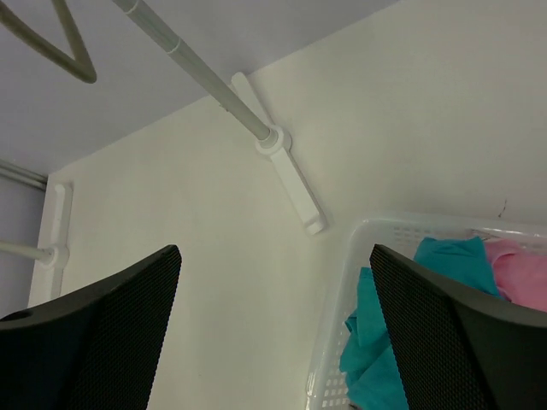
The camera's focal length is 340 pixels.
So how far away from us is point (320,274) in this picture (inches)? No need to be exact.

19 inches.

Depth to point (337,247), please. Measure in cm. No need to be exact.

Point (337,247) sits about 48 centimetres away.

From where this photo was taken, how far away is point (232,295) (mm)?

Point (232,295) sits about 527 millimetres away.

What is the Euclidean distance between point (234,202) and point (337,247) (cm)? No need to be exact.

About 20 centimetres, straight-line.

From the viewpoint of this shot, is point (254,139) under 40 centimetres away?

no

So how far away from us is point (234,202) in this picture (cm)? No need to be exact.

Approximately 58 centimetres.

